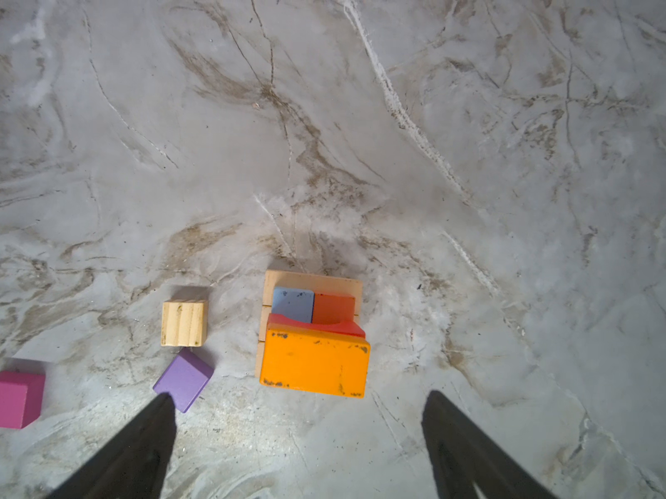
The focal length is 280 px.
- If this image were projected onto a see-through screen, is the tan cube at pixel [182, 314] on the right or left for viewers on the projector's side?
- Left
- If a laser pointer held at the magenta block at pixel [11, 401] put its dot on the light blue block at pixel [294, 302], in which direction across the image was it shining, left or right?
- Right
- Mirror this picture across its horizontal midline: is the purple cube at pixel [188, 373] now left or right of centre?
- Left
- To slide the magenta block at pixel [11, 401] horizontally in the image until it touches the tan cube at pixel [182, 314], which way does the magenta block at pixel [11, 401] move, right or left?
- Right
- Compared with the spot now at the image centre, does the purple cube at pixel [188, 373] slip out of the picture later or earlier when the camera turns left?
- Later
